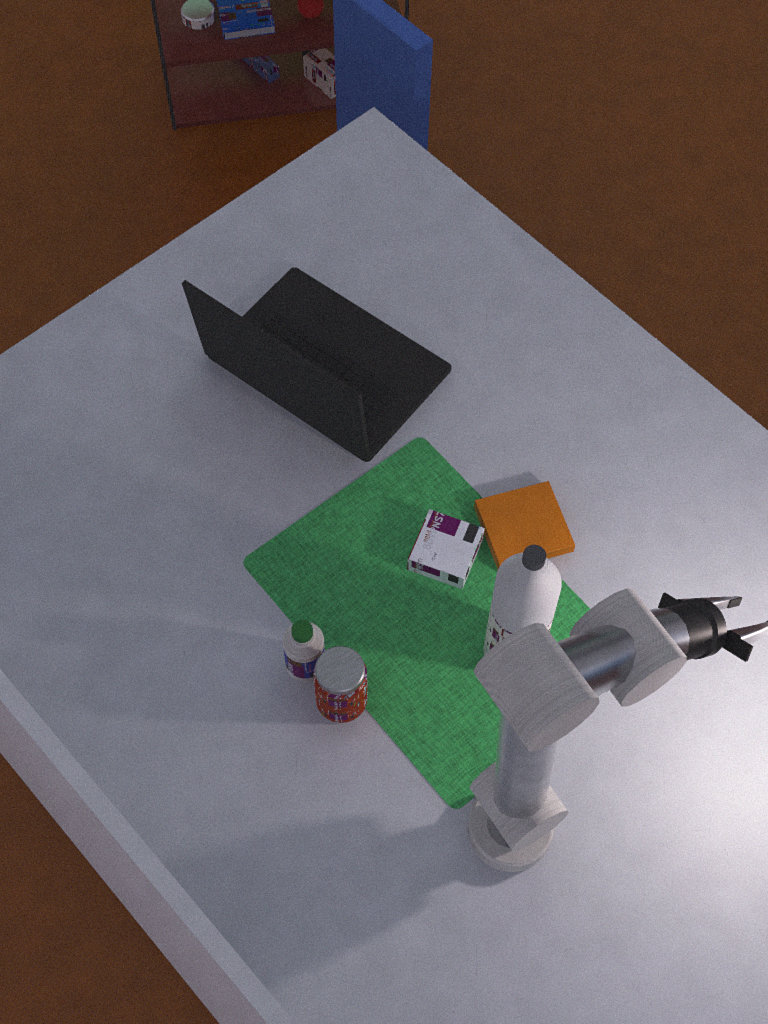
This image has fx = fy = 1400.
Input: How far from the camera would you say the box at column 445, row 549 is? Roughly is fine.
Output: roughly 2.1 meters
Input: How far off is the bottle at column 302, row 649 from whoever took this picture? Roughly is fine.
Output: roughly 2.0 meters
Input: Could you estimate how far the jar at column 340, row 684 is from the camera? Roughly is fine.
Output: roughly 1.9 meters
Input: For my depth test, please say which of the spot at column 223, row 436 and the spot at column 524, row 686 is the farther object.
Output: the spot at column 223, row 436
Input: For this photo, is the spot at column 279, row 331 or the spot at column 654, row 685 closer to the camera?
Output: the spot at column 654, row 685
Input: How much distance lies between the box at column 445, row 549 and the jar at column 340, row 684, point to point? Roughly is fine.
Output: roughly 0.3 meters
